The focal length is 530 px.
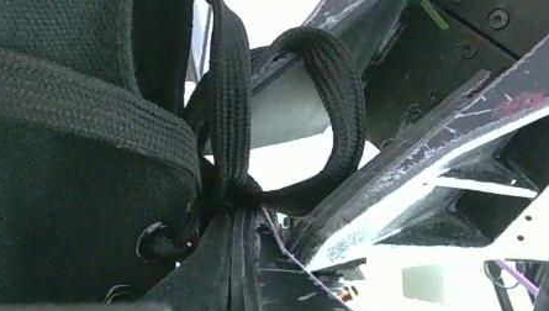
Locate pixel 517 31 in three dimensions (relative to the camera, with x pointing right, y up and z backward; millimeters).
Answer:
(68, 35, -152)

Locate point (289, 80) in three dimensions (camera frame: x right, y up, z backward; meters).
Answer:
(0.004, 0.019, -0.138)

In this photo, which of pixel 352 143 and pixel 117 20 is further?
pixel 352 143

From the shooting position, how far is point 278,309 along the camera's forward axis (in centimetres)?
8.2

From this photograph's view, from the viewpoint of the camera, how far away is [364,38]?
0.156 m

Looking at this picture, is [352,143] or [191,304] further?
[352,143]

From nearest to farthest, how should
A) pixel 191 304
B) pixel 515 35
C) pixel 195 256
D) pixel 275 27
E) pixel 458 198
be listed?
pixel 191 304 < pixel 195 256 < pixel 515 35 < pixel 458 198 < pixel 275 27

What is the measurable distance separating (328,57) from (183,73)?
0.037 meters

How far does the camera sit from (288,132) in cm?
15.2

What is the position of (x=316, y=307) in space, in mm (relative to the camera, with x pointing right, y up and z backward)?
(6, -24, -83)

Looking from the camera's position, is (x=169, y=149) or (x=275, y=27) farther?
(x=275, y=27)

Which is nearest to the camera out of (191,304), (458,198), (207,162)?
(191,304)

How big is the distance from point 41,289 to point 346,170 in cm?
7.5

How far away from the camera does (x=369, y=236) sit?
139 mm

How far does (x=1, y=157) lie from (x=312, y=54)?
0.078m

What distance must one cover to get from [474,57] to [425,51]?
0.015 m

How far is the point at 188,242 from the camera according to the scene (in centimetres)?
12.9

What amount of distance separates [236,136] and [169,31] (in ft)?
0.098

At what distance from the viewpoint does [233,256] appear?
108 millimetres

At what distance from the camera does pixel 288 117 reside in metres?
0.148

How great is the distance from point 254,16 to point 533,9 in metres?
0.617

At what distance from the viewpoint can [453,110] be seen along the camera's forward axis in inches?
5.02

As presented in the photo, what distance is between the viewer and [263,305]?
0.084 m
